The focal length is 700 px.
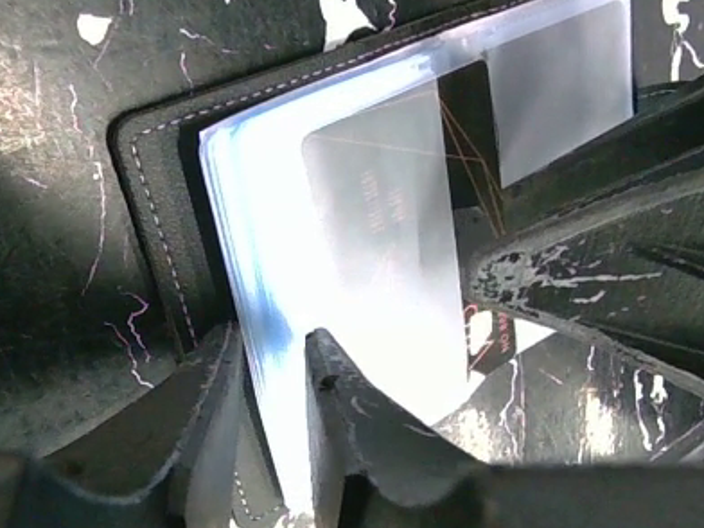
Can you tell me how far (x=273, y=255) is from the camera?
0.143m

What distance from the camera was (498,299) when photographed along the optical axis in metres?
0.159

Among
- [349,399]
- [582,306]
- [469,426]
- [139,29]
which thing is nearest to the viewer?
[349,399]

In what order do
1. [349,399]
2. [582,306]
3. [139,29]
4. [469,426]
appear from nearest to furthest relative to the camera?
[349,399], [139,29], [582,306], [469,426]

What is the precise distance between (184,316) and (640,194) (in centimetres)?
9.3

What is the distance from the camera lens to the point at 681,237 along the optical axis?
0.455ft

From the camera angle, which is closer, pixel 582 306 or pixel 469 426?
pixel 582 306

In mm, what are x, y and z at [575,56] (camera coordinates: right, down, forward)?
(59, -55, 190)

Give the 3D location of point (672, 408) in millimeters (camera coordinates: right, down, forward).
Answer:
(128, 58, 295)

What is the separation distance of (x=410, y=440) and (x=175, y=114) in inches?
3.15

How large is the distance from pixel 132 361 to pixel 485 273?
78 millimetres

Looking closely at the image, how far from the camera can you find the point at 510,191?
18.1 cm

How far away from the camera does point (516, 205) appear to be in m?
0.181

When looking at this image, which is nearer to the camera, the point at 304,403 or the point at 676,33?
the point at 304,403

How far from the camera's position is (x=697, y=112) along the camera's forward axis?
0.517 feet

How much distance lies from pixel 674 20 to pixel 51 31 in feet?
0.639

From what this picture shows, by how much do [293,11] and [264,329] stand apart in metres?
0.067

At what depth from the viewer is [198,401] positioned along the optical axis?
99 mm

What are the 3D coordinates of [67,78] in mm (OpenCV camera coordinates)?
(-51, -33, 119)

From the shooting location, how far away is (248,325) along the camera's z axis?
0.478 feet

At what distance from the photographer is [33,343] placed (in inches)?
4.99

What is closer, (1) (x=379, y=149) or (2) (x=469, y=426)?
(1) (x=379, y=149)

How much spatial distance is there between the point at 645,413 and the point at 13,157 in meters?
0.250
